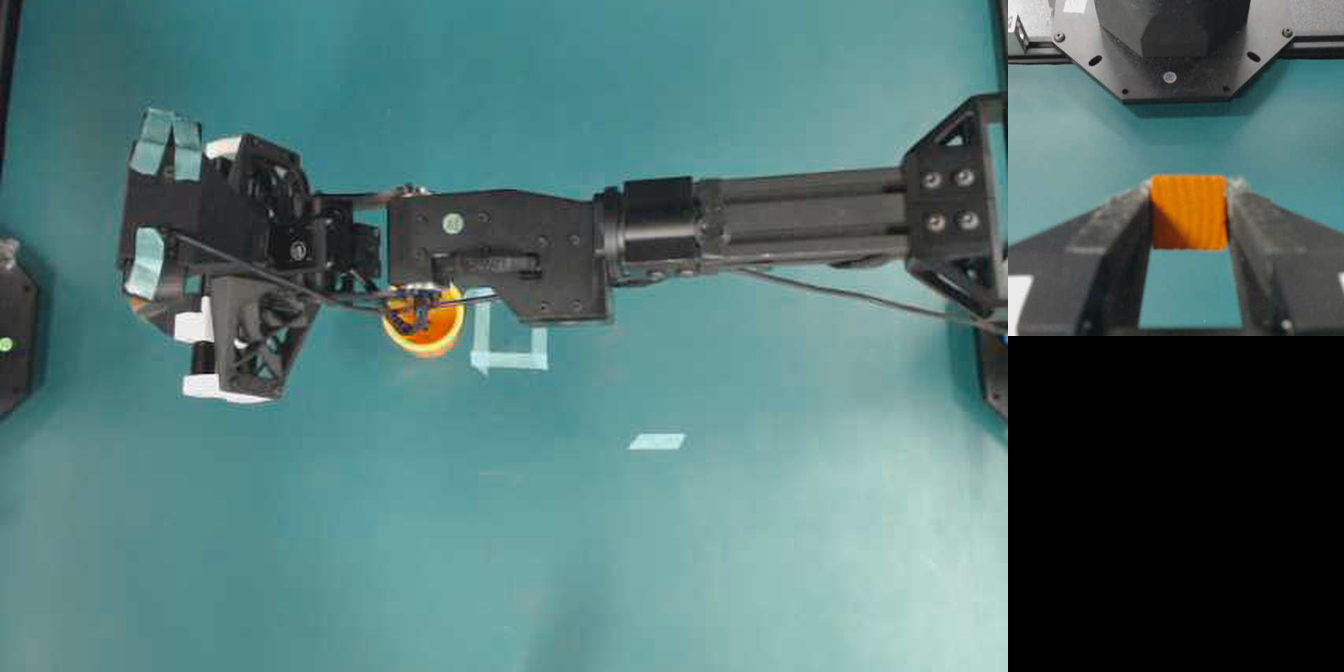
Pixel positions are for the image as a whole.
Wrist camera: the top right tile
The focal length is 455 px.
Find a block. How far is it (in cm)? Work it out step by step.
Position in the image: (1189, 212)
Edges: (1189, 175), (1189, 249)
Size in the image = 249 - 175 = 74 px
Real size ~ 2.4 cm
Depth = focal length * real size / size in the image = 455 * 2.4 / 74 = 14.8 cm
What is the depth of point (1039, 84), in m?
0.348
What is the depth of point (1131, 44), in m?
0.328
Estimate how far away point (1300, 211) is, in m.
0.307
